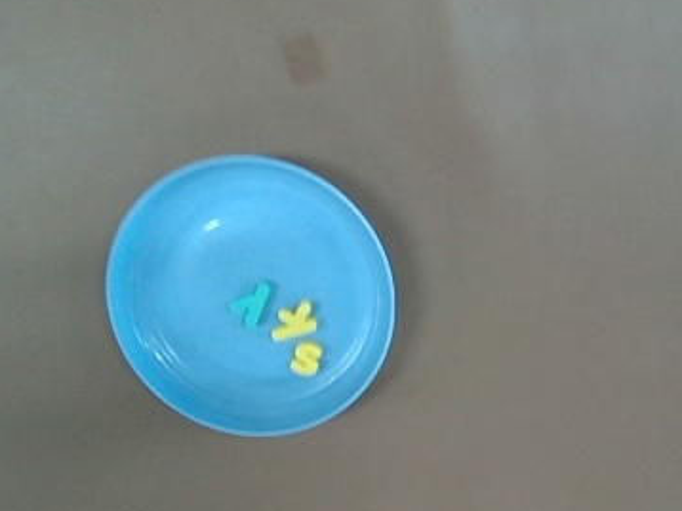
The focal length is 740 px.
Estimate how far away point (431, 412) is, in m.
0.561
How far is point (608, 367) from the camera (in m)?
0.555
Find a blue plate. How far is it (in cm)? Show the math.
Pixel: (250, 275)
Edges: (107, 296), (393, 296)
Size in the image = 393 - 107 = 286 px
Real size ≈ 19.4 cm
Depth = focal length × real size / size in the image = 740 × 19.4 / 286 = 50.2 cm
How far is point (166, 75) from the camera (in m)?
0.487
